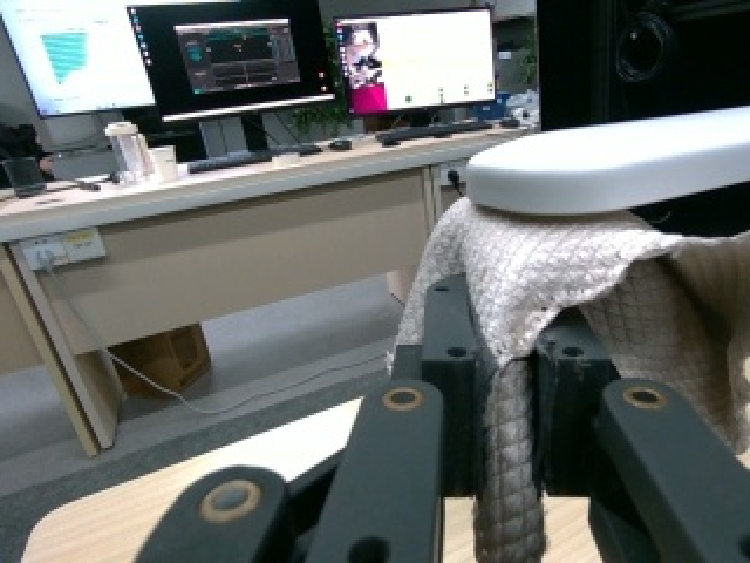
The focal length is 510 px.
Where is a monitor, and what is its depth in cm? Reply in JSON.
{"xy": [416, 57], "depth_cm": 195.8}
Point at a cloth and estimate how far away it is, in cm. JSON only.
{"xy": [678, 296], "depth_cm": 12.2}
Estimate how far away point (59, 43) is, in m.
3.46
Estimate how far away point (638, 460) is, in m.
0.06
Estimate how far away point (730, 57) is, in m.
1.23
